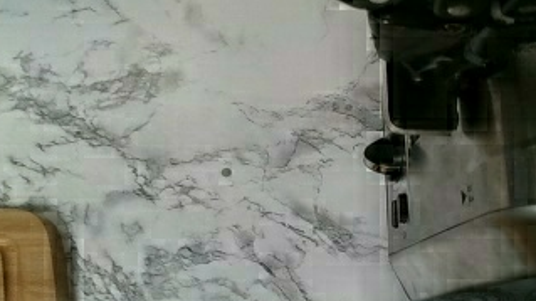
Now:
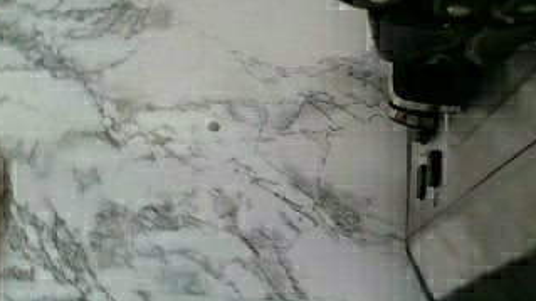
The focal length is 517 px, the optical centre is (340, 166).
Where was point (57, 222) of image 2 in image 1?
[115, 269]
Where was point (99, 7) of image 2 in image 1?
[118, 77]
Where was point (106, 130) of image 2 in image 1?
[141, 187]
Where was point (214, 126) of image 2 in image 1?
[226, 172]
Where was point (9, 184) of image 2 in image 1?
[73, 242]
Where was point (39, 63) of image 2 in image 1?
[77, 135]
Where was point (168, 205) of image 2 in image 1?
[199, 244]
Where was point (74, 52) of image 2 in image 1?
[104, 122]
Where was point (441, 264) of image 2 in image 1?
[414, 282]
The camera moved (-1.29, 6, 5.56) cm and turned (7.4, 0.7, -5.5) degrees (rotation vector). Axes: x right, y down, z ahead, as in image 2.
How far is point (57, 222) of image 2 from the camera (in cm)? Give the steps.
In image 1: (115, 269)
Lens distortion: small
Corrected for the turn = (115, 269) rotated by (-7.4, -0.7, 5.5) degrees = (88, 318)
Disparity in y = 318 − 222 = 96 px
Pixels from centre = 318 − 166 = 152 px
Depth = (focal length × move down − pixels from centre × move ahead) ÷ disparity = (517 × 6 − 152 × 5.56) ÷ 96 = (3102 − 845.12) ÷ 96 = 2256.88 ÷ 96 = 23.5 cm
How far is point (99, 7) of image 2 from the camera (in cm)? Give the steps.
In image 1: (118, 77)
Lens distortion: small
Corrected for the turn = (118, 77) rotated by (-7.4, -0.7, 5.5) degrees = (120, 123)
Disparity in y = 123 − 7 = 116 px
Pixels from centre = 123 − 166 = -43 px
Depth = (focal length × move down − pixels from centre × move ahead) ÷ disparity = (517 × 6 − (-43) × 5.56) ÷ 116 = (3102 − (-239.08)) ÷ 116 = 3341.08 ÷ 116 = 28.8 cm
